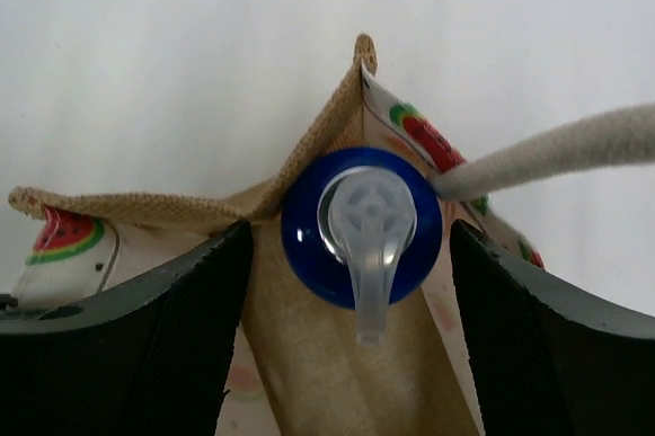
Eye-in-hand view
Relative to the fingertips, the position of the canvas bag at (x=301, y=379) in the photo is lower.
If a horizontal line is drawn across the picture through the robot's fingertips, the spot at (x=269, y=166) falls above it.
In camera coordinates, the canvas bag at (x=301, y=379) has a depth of 0.258 meters.
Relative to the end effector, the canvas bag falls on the left.
